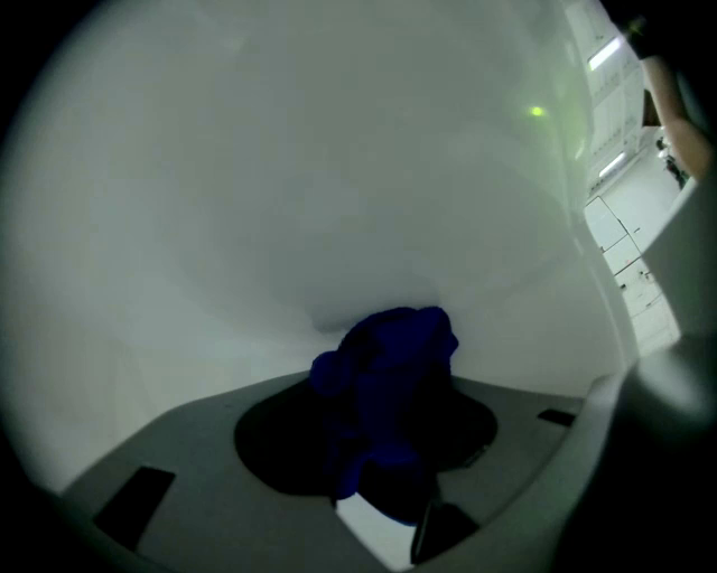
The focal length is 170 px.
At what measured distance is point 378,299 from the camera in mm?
95

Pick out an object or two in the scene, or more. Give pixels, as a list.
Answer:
- bunched dark blue cloth (388, 359)
- water dispenser cabinet (335, 167)

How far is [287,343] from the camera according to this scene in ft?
0.320

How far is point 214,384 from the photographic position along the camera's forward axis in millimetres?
84
